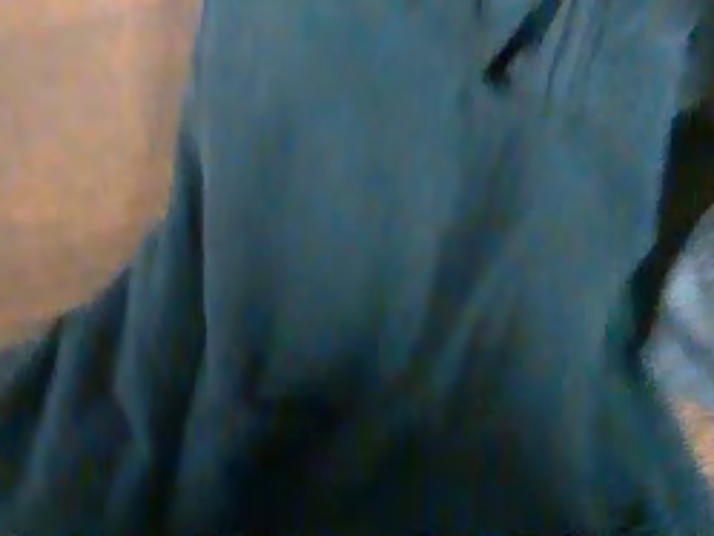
Operator: Give the depth of the spot at (316, 313) relative to the camera. (Unit: meters) Answer in a sentence.
Robot: It's 0.217 meters away.
Operator: Give the depth of the spot at (486, 196) relative to the camera. (Unit: meters) Answer in a sentence.
Robot: It's 0.218 meters away.
Operator: Give the depth of the spot at (316, 130) relative to the camera. (Unit: meters) Answer in a sentence.
Robot: It's 0.220 meters away.
Operator: Give the depth of the spot at (136, 494) relative to the camera. (Unit: meters) Answer in a sentence.
Robot: It's 0.213 meters away.
